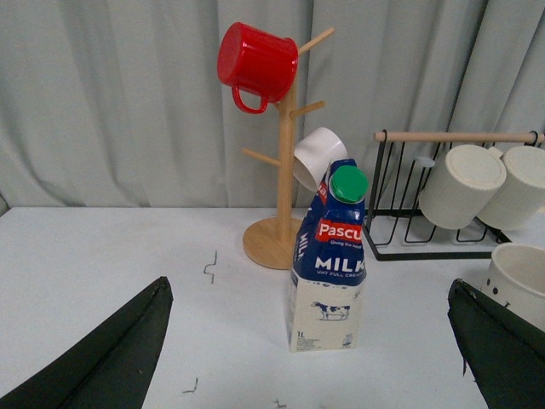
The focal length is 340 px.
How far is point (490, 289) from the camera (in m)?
0.381
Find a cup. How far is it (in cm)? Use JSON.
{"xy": [258, 61], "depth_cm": 35.5}
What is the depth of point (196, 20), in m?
0.445
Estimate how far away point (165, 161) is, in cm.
55.7
